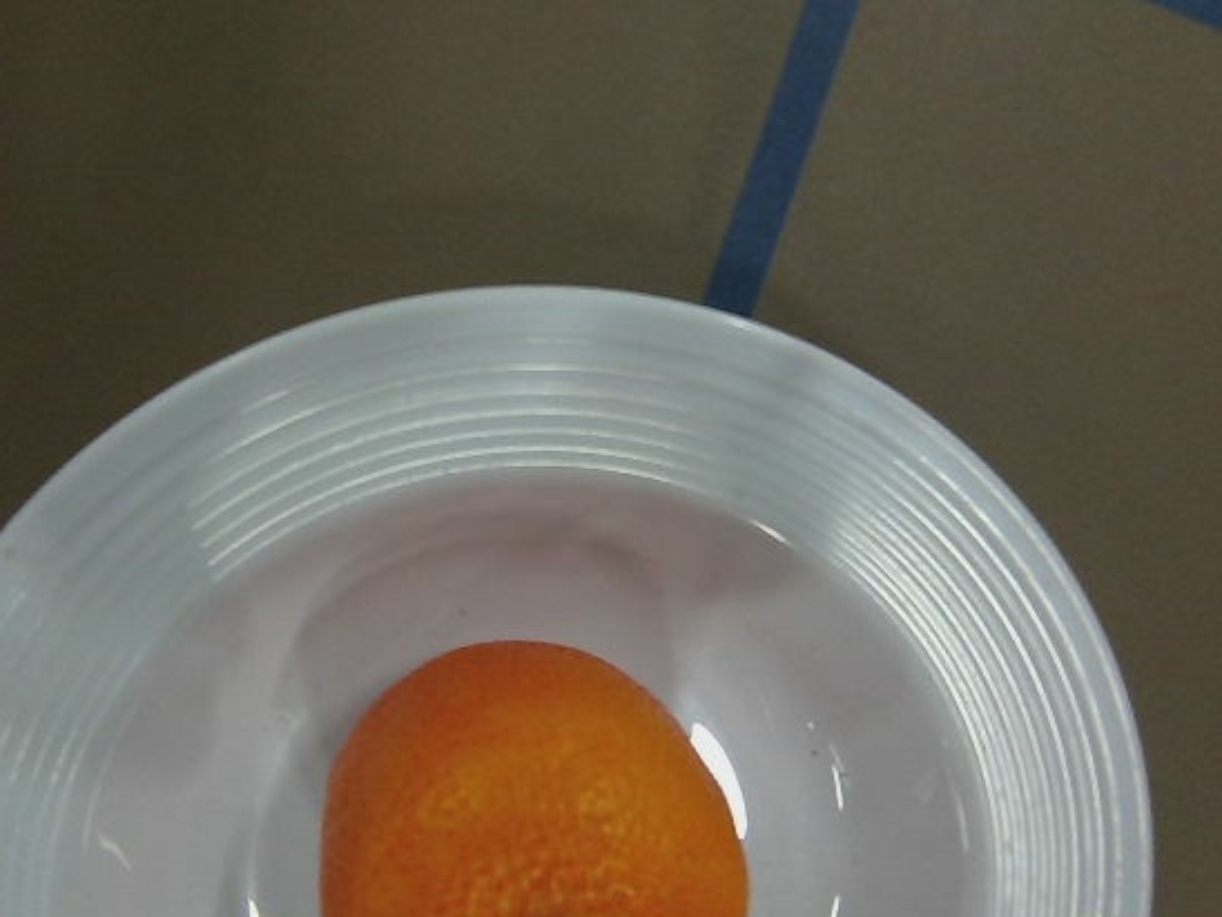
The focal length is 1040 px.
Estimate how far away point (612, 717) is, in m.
0.158
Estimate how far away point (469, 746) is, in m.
0.153
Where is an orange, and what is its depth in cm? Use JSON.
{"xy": [531, 833], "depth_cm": 14.4}
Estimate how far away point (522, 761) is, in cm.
14.9
